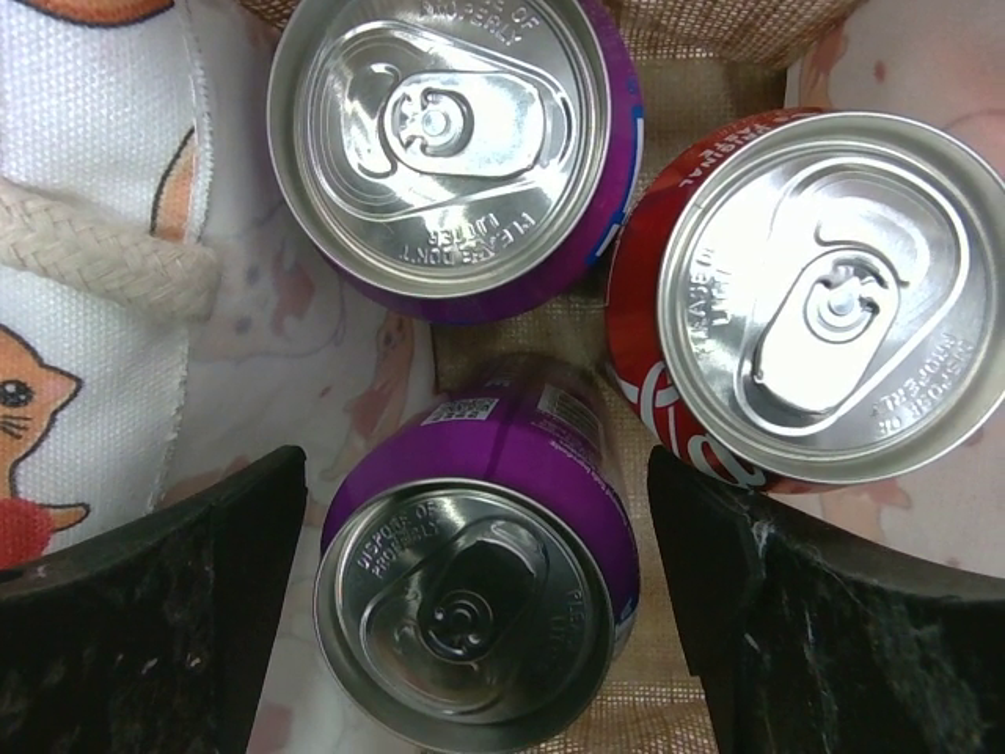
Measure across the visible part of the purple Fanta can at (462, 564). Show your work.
True span ≈ 5.8 cm
Edge pixels: (316, 600), (629, 524)
Apparent span = √((629 - 316)² + (600 - 524)²) = 322 px
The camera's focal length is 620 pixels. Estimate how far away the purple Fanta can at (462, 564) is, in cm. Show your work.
Depth = focal length · true span / apparent span = 620 · 5.8 / 322 = 11.2 cm
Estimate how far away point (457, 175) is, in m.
0.093
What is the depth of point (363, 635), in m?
0.109
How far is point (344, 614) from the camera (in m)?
0.110
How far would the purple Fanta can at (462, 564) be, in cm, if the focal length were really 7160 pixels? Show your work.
Depth = focal length · true span / apparent span = 7160 · 5.8 / 322 = 129.0 cm
